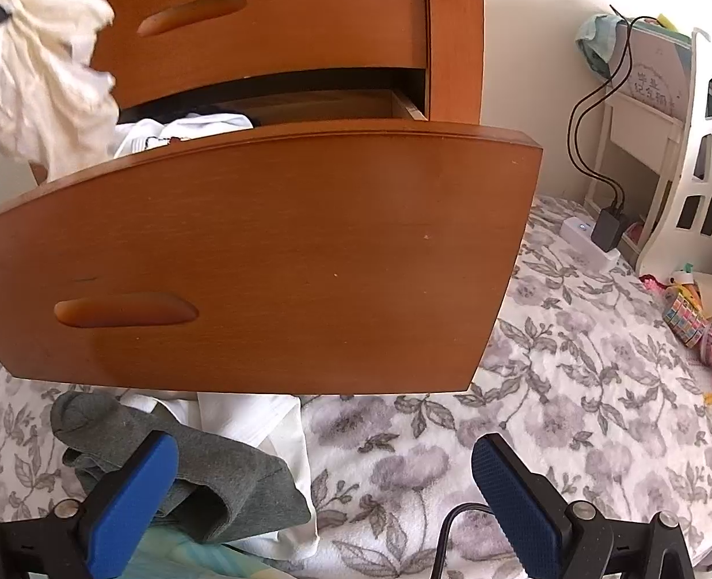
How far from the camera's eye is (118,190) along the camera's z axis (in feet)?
0.384

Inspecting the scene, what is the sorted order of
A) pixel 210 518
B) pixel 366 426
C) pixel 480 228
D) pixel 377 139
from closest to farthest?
pixel 377 139 → pixel 480 228 → pixel 210 518 → pixel 366 426

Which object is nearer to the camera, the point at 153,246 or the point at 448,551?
the point at 153,246

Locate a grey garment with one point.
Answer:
(201,477)

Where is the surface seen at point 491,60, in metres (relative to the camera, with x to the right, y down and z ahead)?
(0.262, -0.435, 0.533)

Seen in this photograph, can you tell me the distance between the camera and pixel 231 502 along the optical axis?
0.167m

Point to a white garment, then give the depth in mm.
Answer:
[258, 419], 265 mm

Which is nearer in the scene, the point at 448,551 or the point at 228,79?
the point at 448,551

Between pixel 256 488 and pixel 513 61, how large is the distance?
0.757 meters

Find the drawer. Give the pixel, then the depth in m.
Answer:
(258,252), 0.141 m

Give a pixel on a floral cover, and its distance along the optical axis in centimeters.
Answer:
(575, 385), 34.3 centimeters

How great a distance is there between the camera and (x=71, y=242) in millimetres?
130

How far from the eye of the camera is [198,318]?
165mm

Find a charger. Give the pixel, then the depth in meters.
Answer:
[609, 223], 0.467 meters

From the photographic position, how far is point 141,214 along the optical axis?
125 millimetres

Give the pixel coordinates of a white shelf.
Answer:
[707,183]

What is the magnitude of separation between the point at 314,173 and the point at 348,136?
0.018 metres

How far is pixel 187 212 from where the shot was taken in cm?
12.7

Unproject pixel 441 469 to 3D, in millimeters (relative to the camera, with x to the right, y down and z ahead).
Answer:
(80, 158, 282)

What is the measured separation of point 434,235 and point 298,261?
0.056m

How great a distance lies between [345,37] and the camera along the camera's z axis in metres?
0.245

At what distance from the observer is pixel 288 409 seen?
0.303 m

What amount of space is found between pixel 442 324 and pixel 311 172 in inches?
3.75
